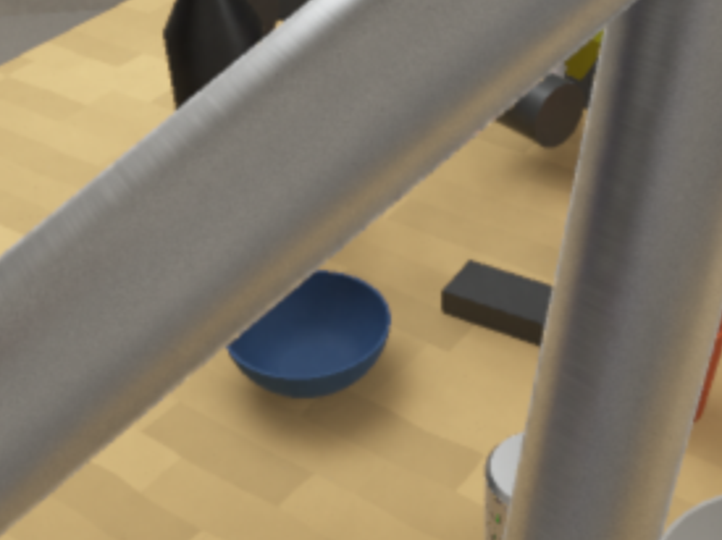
Prompt: How much distance separates the camera from the surface at (x=531, y=302)? Give it in centimetres. Digits only.
Response: 106.6

Prompt: In this photo, does the surface at (x=649, y=85) lie less than 100 cm from the point the shot was taken from? Reply YES or NO.
Response: YES.

Prompt: What is the Euclidean distance between the surface at (x=649, y=85) and the surface at (x=429, y=195)? Give it in centimetres. Digits only.
Response: 84.9

Prompt: So is the surface at (x=534, y=449) further from the camera than 100 cm, would you say? Reply YES or NO.
Response: NO.

Prompt: How far is the surface at (x=534, y=449) located from the surface at (x=431, y=197)? Give it in centimetres. Digits only.
Response: 76.8

Prompt: distance camera the surface at (x=431, y=197)
Give it in centimetres. Digits only.
Response: 125.2

Prompt: Tell me how far into the scene the surface at (x=458, y=239) sits, measured from the camera. Give it in centimetres. Digits only.
Response: 119.2

Prompt: i need the depth for the surface at (x=429, y=195)
Give it in centimetres. Digits only.
Response: 125.6

